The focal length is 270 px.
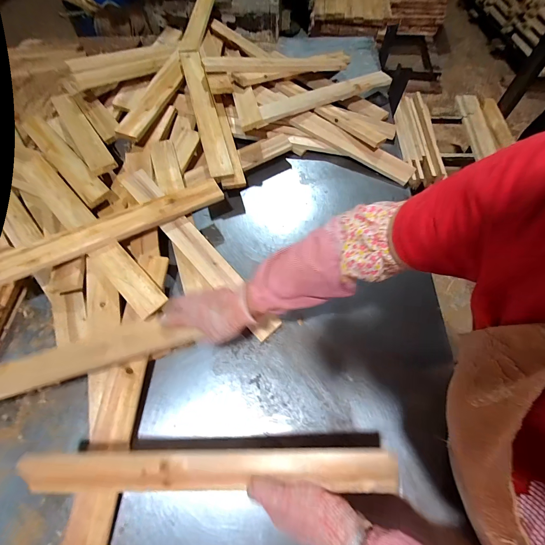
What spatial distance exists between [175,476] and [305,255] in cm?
33.9

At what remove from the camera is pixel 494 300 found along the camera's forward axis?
8.20 inches

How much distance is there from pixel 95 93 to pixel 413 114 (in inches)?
48.79

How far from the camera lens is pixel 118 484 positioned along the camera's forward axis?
0.363 meters

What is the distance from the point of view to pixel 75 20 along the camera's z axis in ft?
5.629

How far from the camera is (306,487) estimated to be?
0.344 m

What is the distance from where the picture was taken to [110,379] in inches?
19.21

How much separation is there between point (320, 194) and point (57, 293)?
648 millimetres

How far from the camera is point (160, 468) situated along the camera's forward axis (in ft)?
1.158

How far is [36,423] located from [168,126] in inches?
30.52

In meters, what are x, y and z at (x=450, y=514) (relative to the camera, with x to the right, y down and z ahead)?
(0.276, 0.375, 0.422)

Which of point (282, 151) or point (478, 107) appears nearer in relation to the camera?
point (282, 151)

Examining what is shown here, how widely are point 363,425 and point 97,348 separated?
0.486 metres

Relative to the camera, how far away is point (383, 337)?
555mm

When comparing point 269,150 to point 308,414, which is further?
point 269,150

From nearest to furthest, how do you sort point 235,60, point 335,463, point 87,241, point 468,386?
1. point 468,386
2. point 335,463
3. point 87,241
4. point 235,60

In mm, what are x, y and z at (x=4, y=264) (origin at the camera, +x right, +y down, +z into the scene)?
(-490, -14, 497)

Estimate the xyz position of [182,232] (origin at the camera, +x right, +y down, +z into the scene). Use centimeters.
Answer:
(-20.2, -9.0, 60.8)

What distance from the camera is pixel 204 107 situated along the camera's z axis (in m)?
0.750

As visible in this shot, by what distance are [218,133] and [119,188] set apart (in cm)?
28.4

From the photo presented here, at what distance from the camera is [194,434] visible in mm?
494

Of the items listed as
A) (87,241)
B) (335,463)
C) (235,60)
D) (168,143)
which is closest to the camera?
(335,463)

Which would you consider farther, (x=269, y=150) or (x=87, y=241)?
(x=269, y=150)
